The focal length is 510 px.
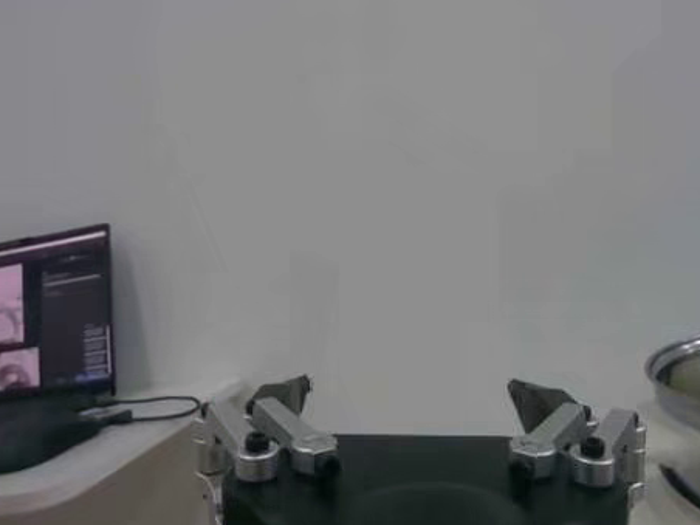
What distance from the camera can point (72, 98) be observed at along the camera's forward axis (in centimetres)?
85.7

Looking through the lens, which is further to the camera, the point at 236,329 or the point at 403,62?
the point at 236,329

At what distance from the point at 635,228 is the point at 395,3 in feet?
1.45

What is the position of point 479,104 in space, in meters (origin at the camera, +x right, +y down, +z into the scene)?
(0.174, -0.212, 0.672)

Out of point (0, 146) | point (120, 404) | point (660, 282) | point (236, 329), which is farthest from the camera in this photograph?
point (0, 146)

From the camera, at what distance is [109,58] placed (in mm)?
837

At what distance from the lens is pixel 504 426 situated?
2.185 feet

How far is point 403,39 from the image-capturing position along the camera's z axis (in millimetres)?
701

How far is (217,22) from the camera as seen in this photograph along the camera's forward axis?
782 millimetres

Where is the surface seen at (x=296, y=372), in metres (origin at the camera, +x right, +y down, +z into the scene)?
(-0.076, 0.159, 0.749)

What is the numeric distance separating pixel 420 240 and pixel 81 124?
0.58 meters

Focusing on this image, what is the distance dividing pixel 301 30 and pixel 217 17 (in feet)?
0.45

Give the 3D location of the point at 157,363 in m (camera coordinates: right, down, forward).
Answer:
(-0.296, 0.156, 0.813)

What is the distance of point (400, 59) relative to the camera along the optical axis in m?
0.70

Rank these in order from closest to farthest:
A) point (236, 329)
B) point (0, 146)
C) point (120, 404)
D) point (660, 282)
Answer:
1. point (660, 282)
2. point (120, 404)
3. point (236, 329)
4. point (0, 146)

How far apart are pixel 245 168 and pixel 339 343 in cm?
29.3

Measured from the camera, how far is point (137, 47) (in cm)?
82.2

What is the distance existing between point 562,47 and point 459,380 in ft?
1.51

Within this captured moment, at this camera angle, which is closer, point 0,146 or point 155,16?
point 155,16

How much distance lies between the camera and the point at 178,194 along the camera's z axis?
2.632 feet

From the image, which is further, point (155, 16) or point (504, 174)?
point (155, 16)

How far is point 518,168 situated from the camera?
65.8 centimetres

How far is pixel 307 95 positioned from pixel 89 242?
401 mm
